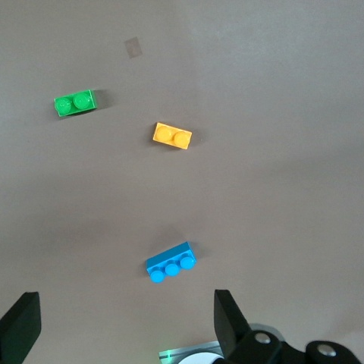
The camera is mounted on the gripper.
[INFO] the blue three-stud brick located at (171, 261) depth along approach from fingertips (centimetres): 39
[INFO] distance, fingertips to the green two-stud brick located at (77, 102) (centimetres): 38
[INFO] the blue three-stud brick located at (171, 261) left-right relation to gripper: right
